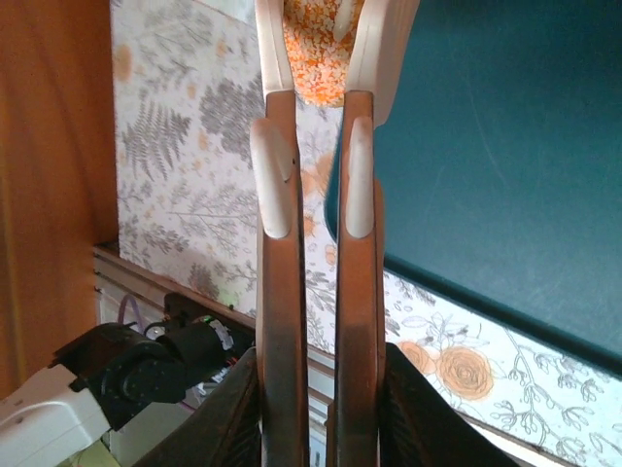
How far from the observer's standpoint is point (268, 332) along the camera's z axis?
0.246 feet

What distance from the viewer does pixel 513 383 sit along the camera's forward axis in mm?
251

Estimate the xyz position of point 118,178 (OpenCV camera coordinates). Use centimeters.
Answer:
(-27.8, -8.4, 53.8)

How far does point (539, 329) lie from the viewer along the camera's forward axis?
9.10 inches

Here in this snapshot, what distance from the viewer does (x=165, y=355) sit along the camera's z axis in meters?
0.344

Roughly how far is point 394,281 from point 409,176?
8.2 centimetres

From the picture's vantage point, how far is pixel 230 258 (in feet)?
1.349

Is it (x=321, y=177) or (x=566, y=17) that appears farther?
(x=321, y=177)

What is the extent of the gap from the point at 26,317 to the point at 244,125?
45.8 centimetres

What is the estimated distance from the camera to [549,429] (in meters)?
0.241

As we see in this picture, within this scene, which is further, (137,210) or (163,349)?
(137,210)

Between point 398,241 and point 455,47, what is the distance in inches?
5.29

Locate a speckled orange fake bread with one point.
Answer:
[320, 58]

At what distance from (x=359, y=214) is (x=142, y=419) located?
659 mm

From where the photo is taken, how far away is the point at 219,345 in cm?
40.0

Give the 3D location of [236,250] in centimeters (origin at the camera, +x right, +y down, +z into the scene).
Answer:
(-8.1, 1.4, 40.4)

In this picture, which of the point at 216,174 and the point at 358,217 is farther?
the point at 216,174

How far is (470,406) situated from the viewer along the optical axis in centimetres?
27.1
